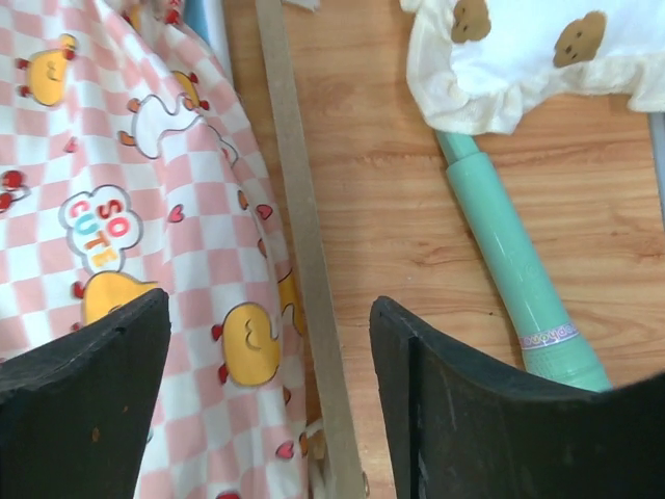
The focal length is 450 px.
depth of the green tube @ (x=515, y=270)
12.6 inches.
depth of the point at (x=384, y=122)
14.6 inches.
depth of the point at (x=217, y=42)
11.6 inches.
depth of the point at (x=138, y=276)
8.2 inches.
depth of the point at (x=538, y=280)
12.5 inches.
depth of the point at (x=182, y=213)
7.9 inches.
